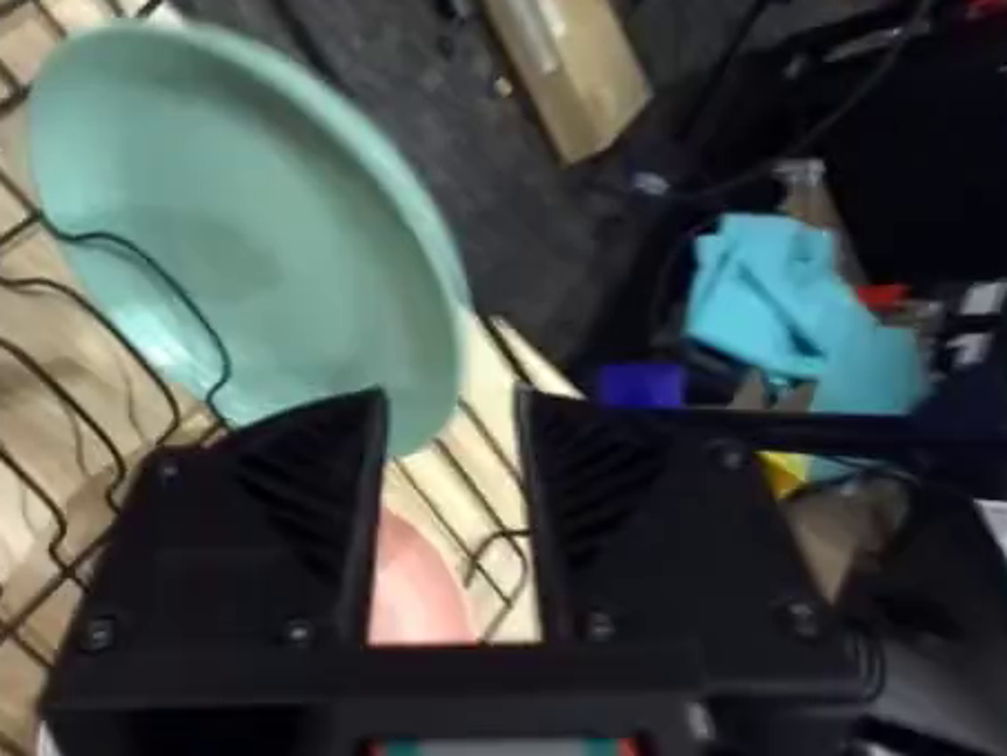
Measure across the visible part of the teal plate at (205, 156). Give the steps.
Real size ~ 16.2 cm
Opposite edges: (87, 33), (438, 426)
Apparent size = sqrt((438 - 87)**2 + (426 - 33)**2) = 527 px
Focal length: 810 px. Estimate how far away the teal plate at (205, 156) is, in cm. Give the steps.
Depth = focal length * real size / apparent size = 810 * 16.2 / 527 = 24.9 cm
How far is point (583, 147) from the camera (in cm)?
168.1
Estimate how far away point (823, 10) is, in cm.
241.3
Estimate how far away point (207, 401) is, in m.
0.339
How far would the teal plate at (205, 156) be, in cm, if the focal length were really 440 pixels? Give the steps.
Depth = focal length * real size / apparent size = 440 * 16.2 / 527 = 13.5 cm
